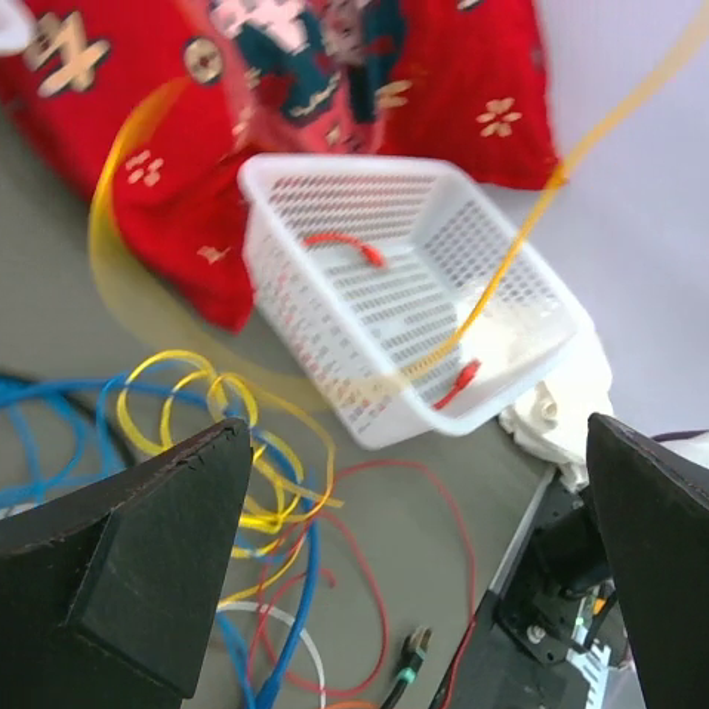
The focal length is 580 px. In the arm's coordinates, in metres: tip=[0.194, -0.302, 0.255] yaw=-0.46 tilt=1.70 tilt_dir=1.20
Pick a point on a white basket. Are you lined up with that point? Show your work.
White basket: pixel (355, 321)
Where the gripper would land if lowered straight down: (133, 700)
Error right in the image ≈ 0.038 m
Error up in the image ≈ 0.213 m
Image right, in the arm's axes = (cos(yaw), sin(yaw)) = (cos(-0.46), sin(-0.46)) = (0.896, -0.444)
Image up, in the arm's axes = (-sin(yaw), cos(yaw)) = (0.444, 0.896)
Move = error right × image right + error up × image up = 0.038 × (0.896, -0.444) + 0.213 × (0.444, 0.896) = (0.129, 0.174) m
New position = tip + move = (0.194, -0.302) + (0.129, 0.174) = (0.323, -0.128) m
Length of the move = √(0.129² + 0.174²) = 0.217 m
Lined up (within 0.02 m)? 0.217 ≥ 0.02, so no
